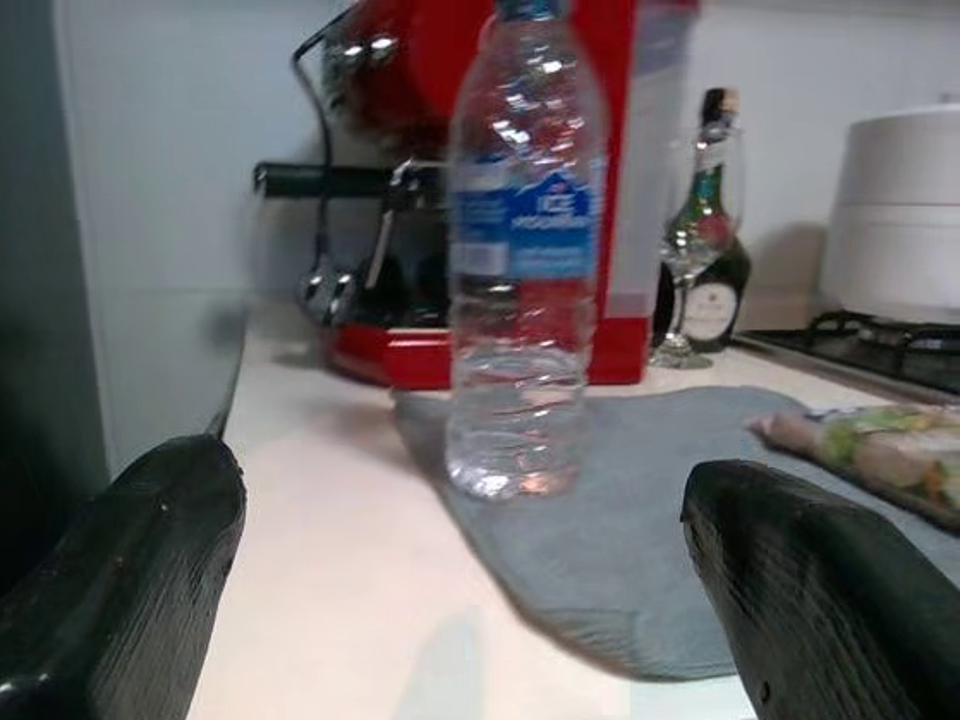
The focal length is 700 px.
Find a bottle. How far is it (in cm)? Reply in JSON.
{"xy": [526, 141], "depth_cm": 25.8}
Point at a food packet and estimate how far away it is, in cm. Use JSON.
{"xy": [897, 451], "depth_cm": 30.4}
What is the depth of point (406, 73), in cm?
44.2
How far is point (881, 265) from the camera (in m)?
0.583
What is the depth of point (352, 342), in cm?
51.3
